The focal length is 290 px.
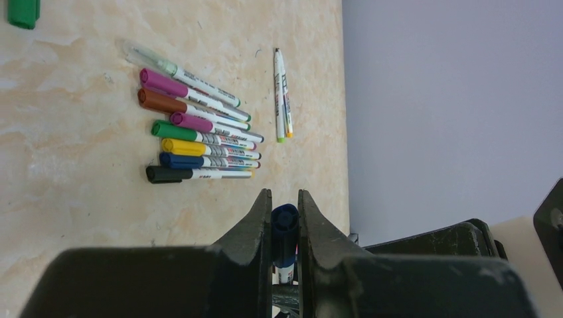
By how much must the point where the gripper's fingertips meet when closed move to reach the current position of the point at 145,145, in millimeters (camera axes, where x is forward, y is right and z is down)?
(74, -110, -30)

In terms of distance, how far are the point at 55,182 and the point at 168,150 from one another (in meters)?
0.081

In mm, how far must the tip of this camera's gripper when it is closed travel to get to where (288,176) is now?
295

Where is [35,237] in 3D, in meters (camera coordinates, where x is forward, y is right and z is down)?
(0.159, -0.141, 0.044)

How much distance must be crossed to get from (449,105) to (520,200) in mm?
264

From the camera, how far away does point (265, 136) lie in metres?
0.382

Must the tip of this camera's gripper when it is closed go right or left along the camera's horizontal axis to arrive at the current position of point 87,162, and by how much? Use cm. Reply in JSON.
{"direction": "left", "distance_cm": 12.9}

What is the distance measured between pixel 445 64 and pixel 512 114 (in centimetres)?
18.5

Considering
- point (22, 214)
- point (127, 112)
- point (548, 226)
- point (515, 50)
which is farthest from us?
point (515, 50)

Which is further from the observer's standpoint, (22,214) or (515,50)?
(515,50)

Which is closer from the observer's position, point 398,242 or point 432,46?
point 398,242

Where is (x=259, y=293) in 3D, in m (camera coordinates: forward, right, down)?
(0.064, -0.006, 0.030)

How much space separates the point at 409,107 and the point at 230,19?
0.560 meters

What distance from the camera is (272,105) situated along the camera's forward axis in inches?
15.82

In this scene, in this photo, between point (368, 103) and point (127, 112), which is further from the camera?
point (368, 103)

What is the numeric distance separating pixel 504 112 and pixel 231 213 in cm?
65.9

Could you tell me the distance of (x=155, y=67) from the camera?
230 mm

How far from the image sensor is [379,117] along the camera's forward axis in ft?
2.518

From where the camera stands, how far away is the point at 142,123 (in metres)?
0.220

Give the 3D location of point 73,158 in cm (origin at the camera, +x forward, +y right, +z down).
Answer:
(17.7, -13.3, -0.1)

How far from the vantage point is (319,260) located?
0.203 ft

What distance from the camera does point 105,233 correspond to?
0.194 meters

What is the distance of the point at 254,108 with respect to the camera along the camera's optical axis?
0.362 m

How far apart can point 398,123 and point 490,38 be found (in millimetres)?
271

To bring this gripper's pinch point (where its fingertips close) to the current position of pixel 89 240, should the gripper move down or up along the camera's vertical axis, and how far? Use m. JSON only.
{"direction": "down", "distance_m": 0.034}

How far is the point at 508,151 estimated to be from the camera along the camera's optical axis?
0.639 metres

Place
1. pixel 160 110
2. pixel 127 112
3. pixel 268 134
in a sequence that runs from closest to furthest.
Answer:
pixel 127 112
pixel 160 110
pixel 268 134
